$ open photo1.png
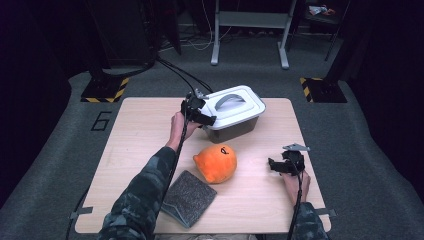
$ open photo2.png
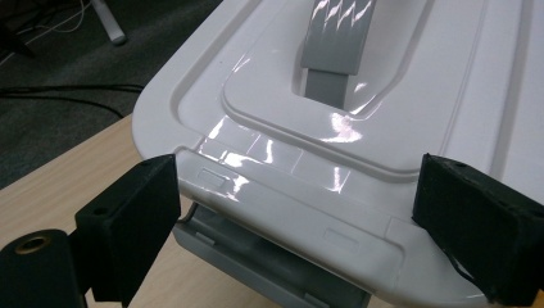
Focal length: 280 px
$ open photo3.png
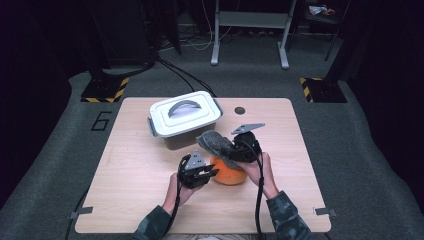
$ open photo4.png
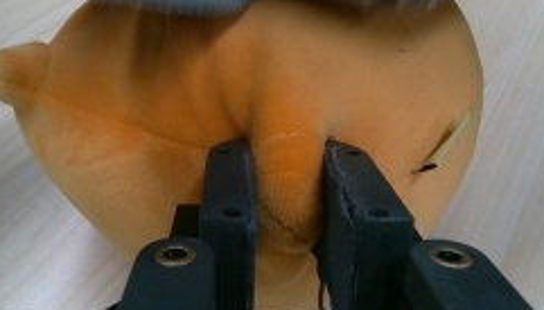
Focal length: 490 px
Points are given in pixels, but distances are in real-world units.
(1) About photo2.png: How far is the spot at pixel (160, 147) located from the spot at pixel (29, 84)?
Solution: 1.647 meters.
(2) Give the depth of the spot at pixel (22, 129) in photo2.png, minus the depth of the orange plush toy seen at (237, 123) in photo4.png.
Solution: 1.062 meters.
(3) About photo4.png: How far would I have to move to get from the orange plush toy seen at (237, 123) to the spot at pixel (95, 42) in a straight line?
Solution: 0.041 meters.
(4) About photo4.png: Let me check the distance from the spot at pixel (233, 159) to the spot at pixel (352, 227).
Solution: 0.029 meters.
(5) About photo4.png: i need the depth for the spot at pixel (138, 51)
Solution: 0.111 meters.
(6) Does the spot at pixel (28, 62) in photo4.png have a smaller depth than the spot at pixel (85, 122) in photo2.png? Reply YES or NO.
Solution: YES.
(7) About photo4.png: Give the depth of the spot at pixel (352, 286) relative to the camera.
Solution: 0.079 meters.
